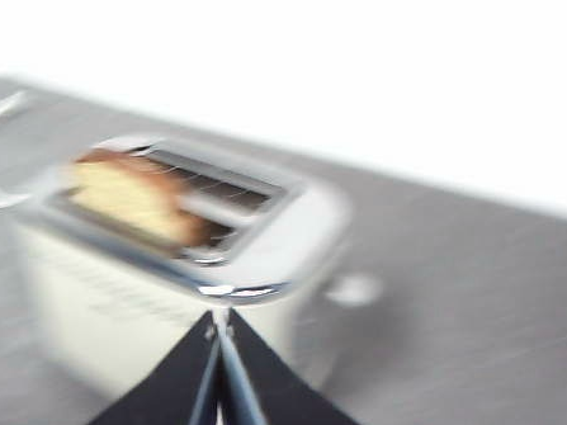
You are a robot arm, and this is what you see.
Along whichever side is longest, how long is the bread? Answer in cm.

approx. 11.0 centimetres

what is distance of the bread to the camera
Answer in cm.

approx. 40.0 centimetres

